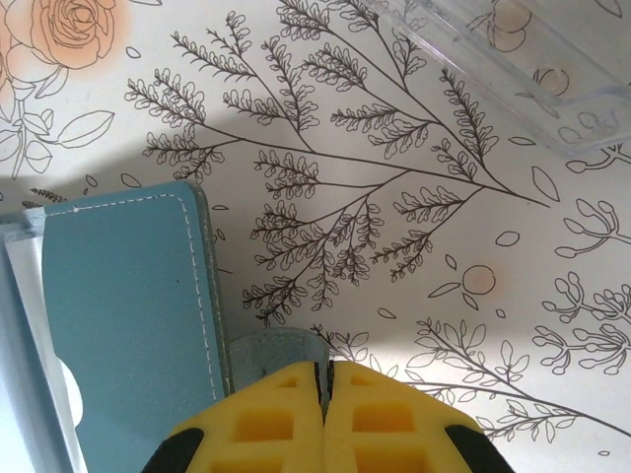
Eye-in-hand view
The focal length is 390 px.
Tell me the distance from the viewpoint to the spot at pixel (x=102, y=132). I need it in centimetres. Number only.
11.5
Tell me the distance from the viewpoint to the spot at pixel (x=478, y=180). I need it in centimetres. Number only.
10.4
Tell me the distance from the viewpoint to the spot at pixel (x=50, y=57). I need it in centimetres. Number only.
11.3
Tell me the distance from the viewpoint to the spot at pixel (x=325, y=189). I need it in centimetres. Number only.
11.0
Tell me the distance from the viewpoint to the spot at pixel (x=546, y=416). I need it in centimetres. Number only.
11.3
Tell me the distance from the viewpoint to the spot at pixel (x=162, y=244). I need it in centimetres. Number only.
8.6
